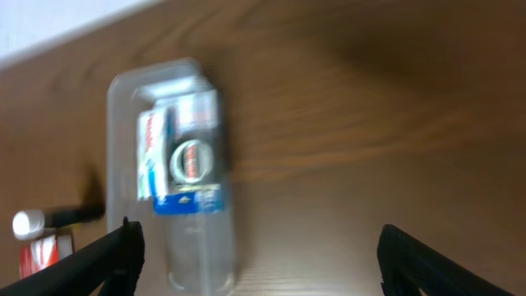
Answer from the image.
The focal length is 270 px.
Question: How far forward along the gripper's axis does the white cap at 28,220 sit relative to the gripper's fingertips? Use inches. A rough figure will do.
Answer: 8 inches

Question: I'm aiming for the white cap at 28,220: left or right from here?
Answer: Left

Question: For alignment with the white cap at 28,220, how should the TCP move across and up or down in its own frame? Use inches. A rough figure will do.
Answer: 12 inches to the left, 6 inches down

